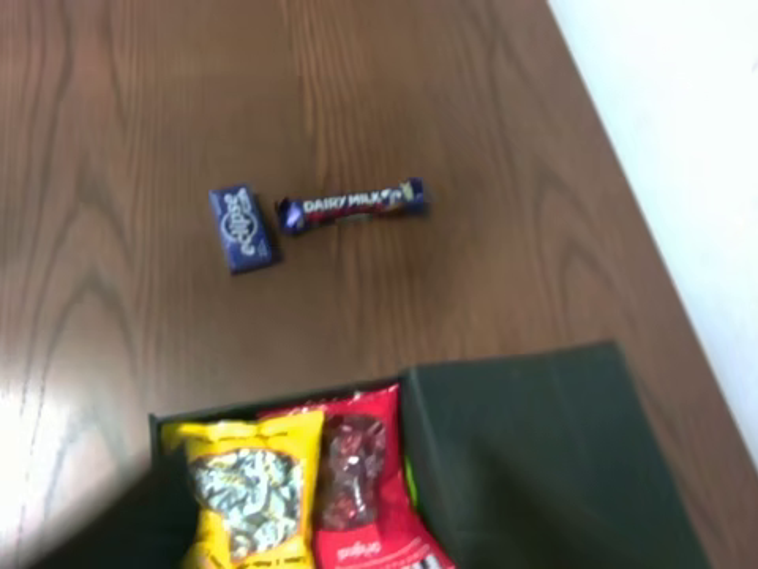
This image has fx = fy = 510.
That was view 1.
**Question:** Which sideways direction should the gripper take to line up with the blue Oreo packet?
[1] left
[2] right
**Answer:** 1

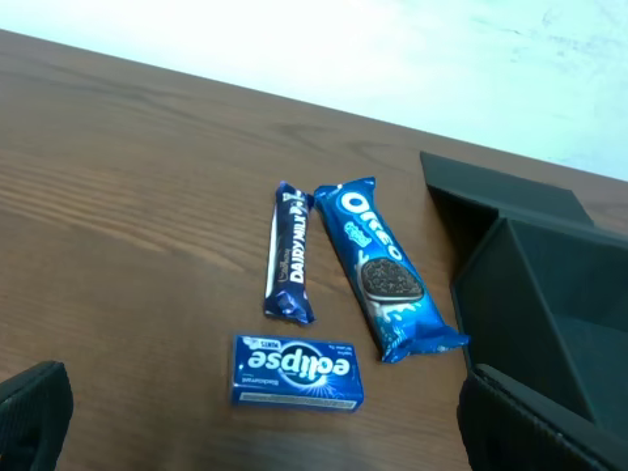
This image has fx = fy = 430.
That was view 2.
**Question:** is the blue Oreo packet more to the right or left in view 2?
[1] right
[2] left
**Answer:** 1

